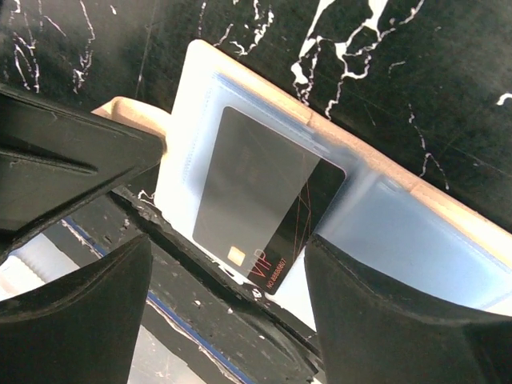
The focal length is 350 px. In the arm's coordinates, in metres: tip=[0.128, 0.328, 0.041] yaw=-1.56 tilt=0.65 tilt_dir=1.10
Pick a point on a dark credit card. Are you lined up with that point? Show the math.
Dark credit card: at (272, 184)
Going straight down, the gripper lands at: (250, 217)
Offset right in the picture ≈ 0.009 m
Offset up in the picture ≈ 0.021 m
Picture right, in the arm's axes = (cos(yaw), sin(yaw)) = (cos(-1.56), sin(-1.56)) = (0.011, -1.000)
Picture up, in the arm's axes = (-sin(yaw), cos(yaw)) = (1.000, 0.011)
Move = offset right × picture right + offset up × picture up = 0.009 × (0.011, -1.000) + 0.021 × (1.000, 0.011) = (0.021, -0.009) m
New position = tip + move = (0.128, 0.328) + (0.021, -0.009) = (0.149, 0.319) m
Length of the move = √(0.021² + (-0.009)²) = 0.023 m
Lined up (within 0.02 m)? 0.023 ≥ 0.02, so no
